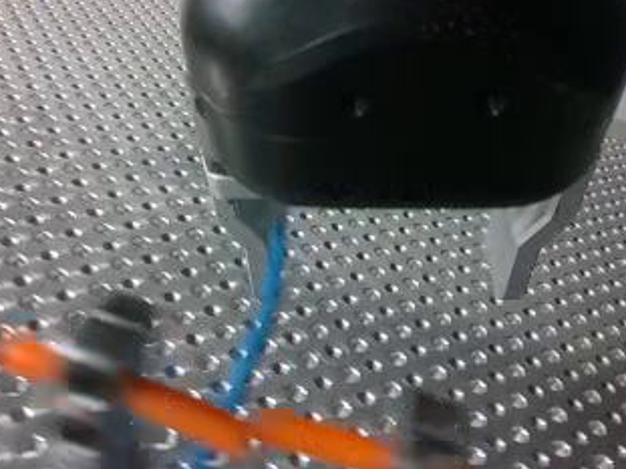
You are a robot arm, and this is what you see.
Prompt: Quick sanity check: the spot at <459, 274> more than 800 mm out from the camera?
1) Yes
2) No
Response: 2) No

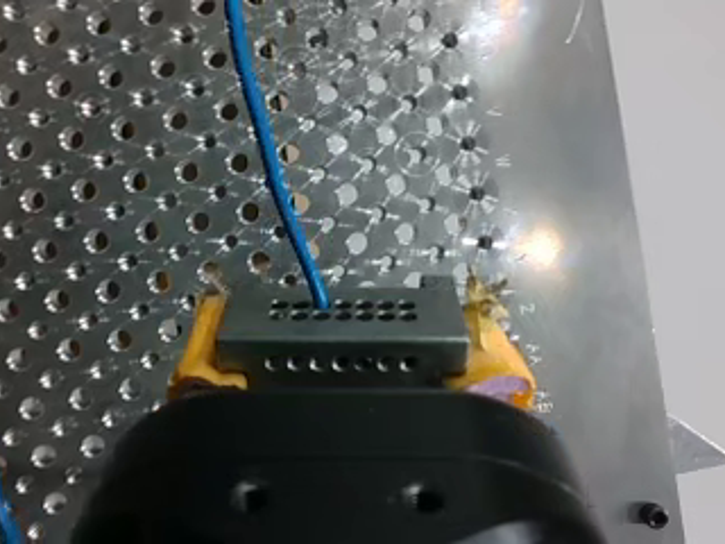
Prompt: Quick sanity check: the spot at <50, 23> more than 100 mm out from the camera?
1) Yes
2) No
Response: 1) Yes

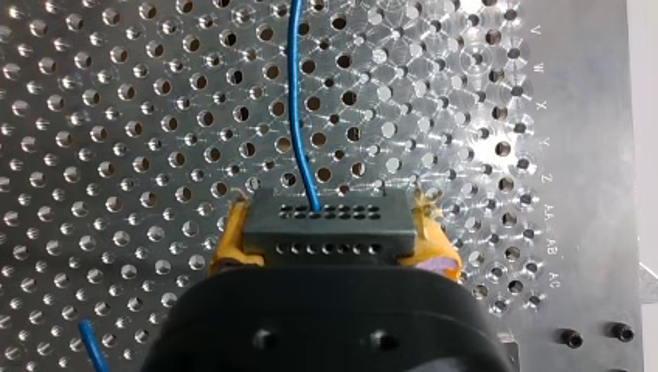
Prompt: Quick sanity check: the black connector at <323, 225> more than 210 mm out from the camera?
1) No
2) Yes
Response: 1) No

